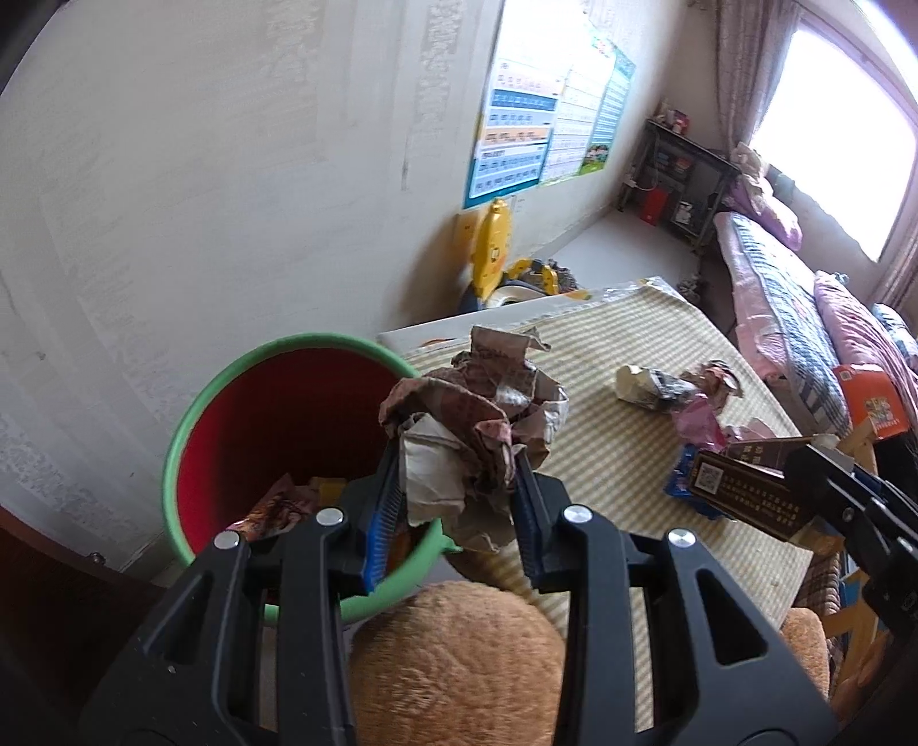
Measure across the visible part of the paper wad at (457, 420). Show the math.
Real span ≈ 5.5 cm
Opposite edges: (391, 391), (544, 458)
Span in pixels = √((544 - 391)² + (458 - 391)²) = 167 px
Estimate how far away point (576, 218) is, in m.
1.51
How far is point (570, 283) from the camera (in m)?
1.18
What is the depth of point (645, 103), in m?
1.44
